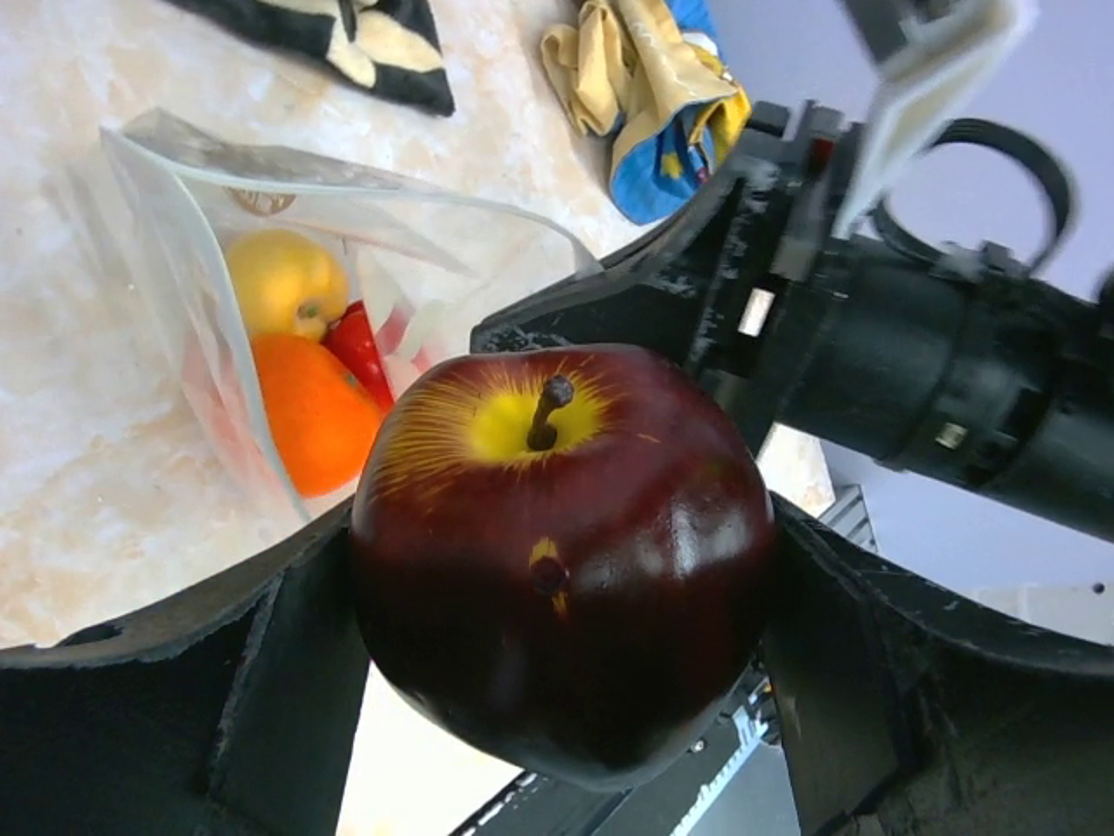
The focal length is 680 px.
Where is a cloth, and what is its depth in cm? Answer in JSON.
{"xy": [639, 77], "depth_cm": 57.0}
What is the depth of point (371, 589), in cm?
9.2
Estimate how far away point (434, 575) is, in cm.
9.3
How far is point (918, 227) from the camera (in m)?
0.73
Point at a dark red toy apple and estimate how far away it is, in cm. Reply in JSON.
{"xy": [563, 514], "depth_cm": 9.1}
